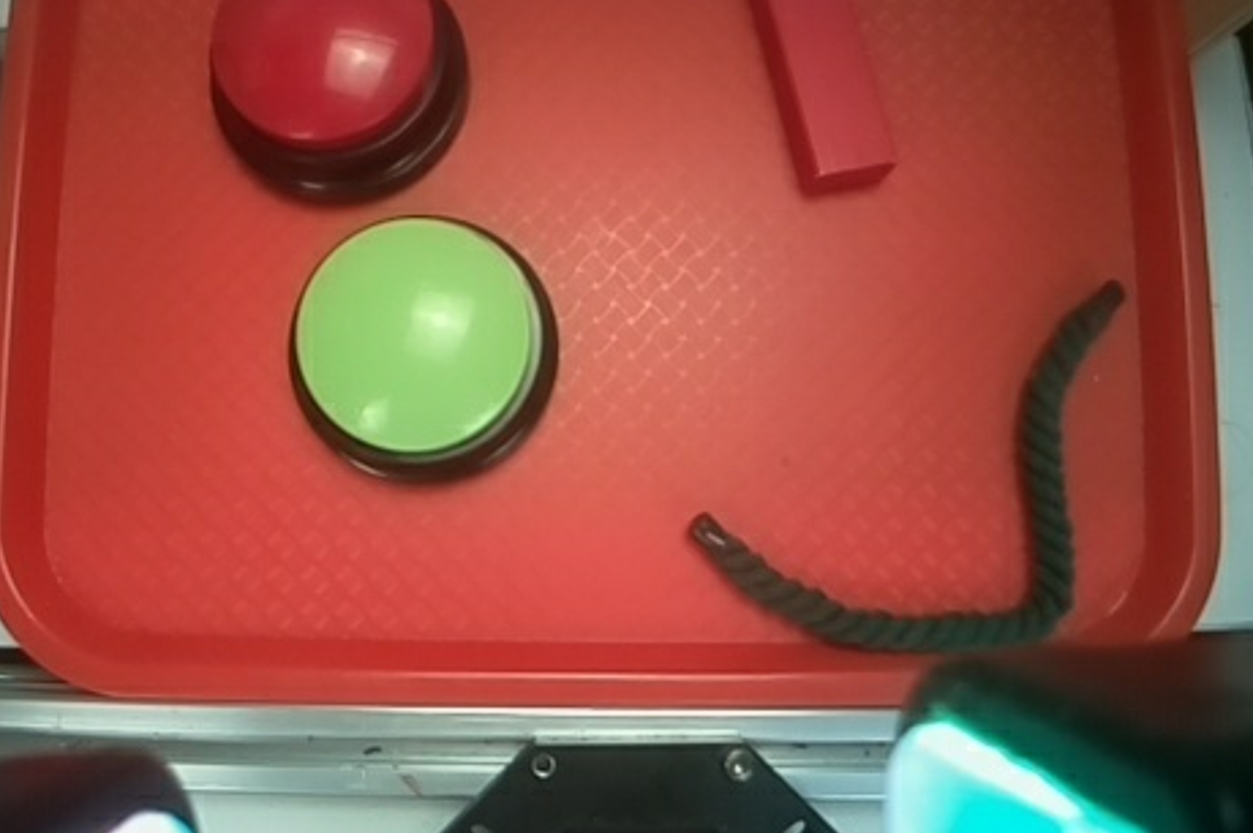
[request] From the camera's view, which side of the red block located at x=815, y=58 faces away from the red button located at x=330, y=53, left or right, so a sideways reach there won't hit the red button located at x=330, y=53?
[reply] right
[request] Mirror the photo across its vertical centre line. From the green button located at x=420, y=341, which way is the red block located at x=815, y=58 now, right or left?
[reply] left
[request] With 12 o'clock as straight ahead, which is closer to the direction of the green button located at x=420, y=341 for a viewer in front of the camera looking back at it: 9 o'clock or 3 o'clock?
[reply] 3 o'clock
